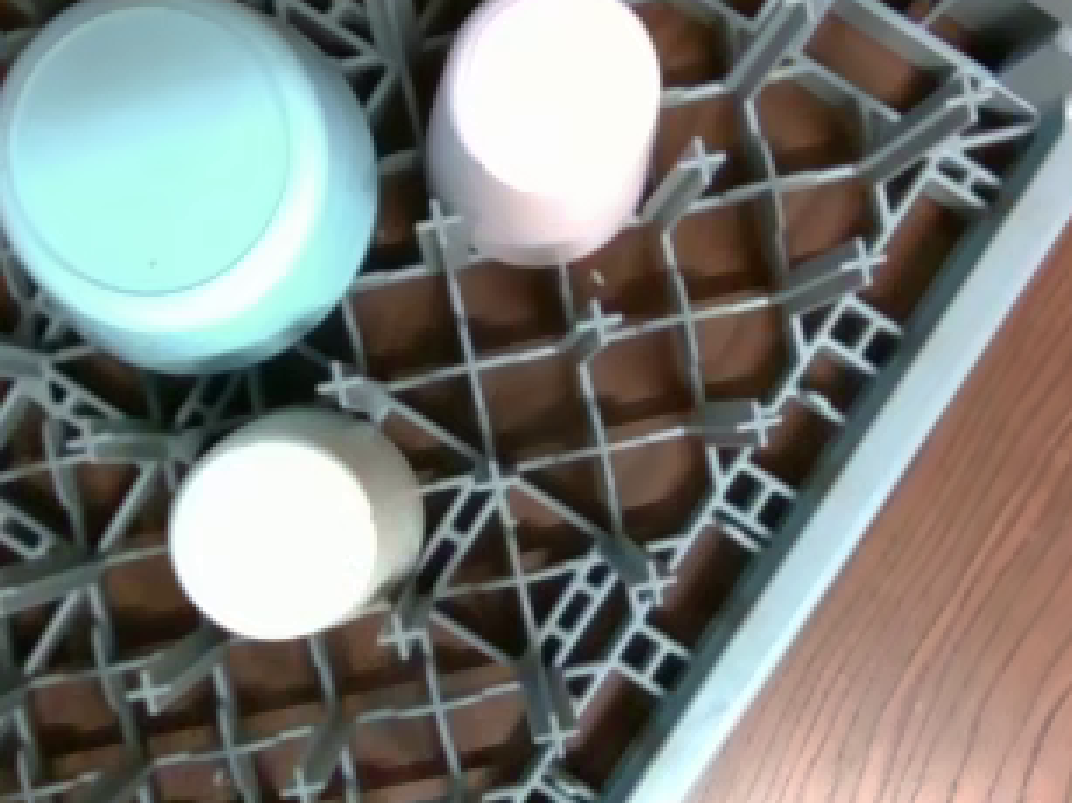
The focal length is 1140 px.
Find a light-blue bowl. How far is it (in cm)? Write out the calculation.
Position in the image: (179, 130)
Edge pixels: (41, 32), (322, 313)
Size in pixels = sqrt((322 - 41)^2 + (313 - 32)^2) = 397 px
Real size ≈ 11.2 cm
Distance = focal length * real size / size in pixels = 1140 * 11.2 / 397 = 32.2 cm
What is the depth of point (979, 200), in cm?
39.1
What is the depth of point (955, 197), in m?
0.392
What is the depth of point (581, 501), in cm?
40.7
